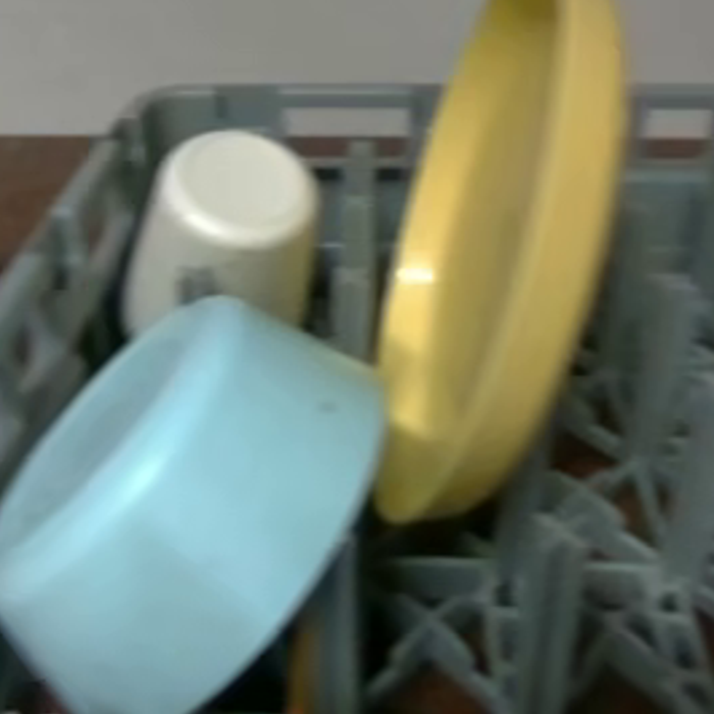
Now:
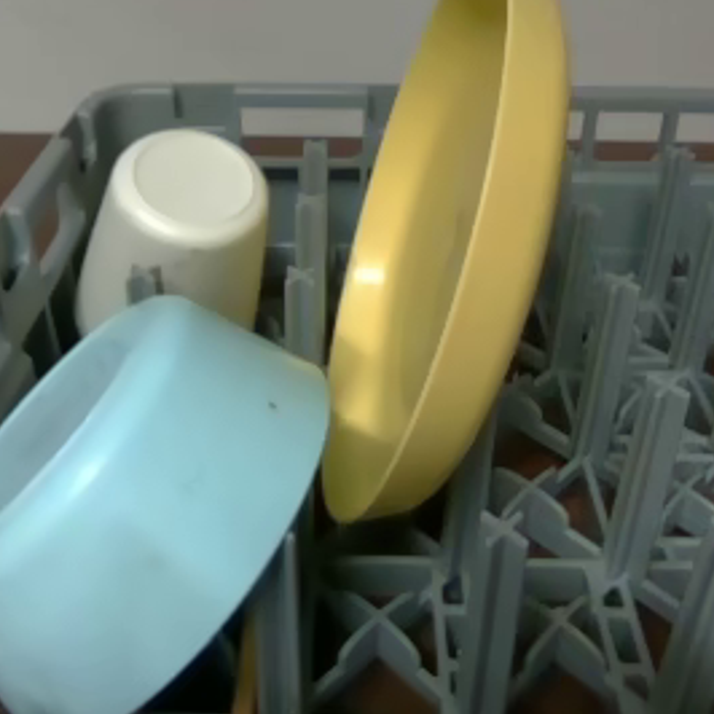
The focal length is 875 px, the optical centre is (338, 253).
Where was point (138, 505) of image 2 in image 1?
[195, 507]
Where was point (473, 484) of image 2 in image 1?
[525, 486]
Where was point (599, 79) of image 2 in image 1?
[647, 76]
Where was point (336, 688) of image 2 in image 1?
[389, 690]
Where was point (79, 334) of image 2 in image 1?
[128, 333]
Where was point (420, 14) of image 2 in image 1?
[462, 12]
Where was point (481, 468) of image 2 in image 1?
[534, 470]
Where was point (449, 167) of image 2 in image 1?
[497, 167]
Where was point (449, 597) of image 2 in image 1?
[503, 600]
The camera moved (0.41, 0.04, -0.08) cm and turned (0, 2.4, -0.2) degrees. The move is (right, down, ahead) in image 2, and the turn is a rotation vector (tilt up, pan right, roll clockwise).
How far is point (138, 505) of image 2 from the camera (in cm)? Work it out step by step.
In image 1: (195, 507)
Lens distortion: small
Without the rotation = (195, 507) rotated by (0, -2.4, 0.2) degrees = (156, 508)
Disparity in x = 156 − 138 = 18 px
Pixels from centre = 156 − 338 = -182 px
Depth = (focal length × move right − pixels from centre × move ahead) ÷ disparity = (875 × 0.41 − (-182) × (-0.08)) ÷ 18 = (358.75 − 14.56) ÷ 18 = 344.19 ÷ 18 = 19.1 cm
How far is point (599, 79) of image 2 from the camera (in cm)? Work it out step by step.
In image 1: (647, 76)
Lens distortion: small
Without the rotation = (647, 76) rotated by (0, -2.4, 0.2) degrees = (607, 79)
Disparity in x = 607 − 599 = 8 px, too small to triangulate
Depth ≈ 59.5 cm
